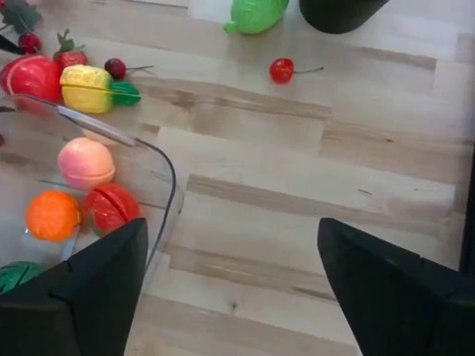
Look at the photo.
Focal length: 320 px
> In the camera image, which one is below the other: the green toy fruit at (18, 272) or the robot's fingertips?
The green toy fruit at (18, 272)
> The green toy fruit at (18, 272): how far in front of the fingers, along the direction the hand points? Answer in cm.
About 14.5 cm
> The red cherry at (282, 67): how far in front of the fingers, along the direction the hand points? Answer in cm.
About 25.5 cm
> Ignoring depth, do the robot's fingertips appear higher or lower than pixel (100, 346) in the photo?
Higher
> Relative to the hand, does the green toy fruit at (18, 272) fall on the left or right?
Left
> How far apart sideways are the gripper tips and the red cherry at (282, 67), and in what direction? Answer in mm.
Right 63 mm
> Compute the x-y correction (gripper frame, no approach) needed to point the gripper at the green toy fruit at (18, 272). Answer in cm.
Left 18.5 cm, down 12.7 cm
